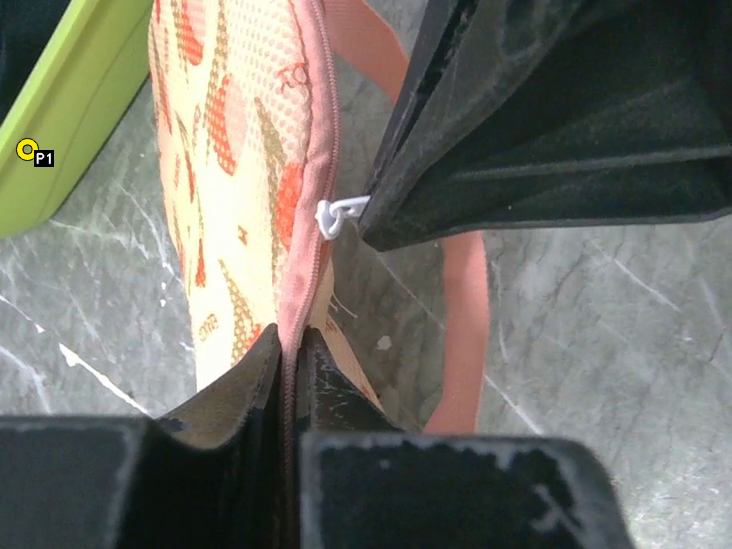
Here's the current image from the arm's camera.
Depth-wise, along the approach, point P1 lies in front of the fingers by 14.7 centimeters.
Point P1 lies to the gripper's left.
